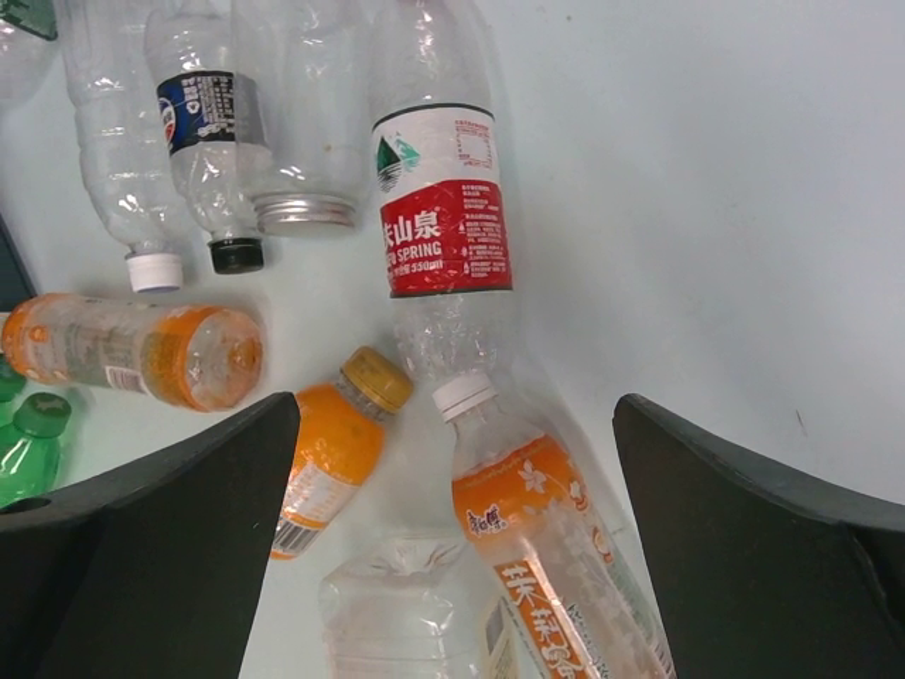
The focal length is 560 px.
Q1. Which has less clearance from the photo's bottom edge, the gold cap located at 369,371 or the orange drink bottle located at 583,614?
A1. The orange drink bottle

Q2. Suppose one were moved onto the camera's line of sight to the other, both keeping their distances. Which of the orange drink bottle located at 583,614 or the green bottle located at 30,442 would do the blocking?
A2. The orange drink bottle

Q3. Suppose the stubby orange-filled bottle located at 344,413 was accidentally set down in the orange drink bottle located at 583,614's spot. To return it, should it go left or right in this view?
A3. Left

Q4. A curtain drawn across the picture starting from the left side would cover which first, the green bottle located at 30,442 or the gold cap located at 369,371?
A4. The green bottle

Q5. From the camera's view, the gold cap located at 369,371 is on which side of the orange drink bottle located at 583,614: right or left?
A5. Left

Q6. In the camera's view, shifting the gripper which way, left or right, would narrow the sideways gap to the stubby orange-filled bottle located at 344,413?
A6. Left

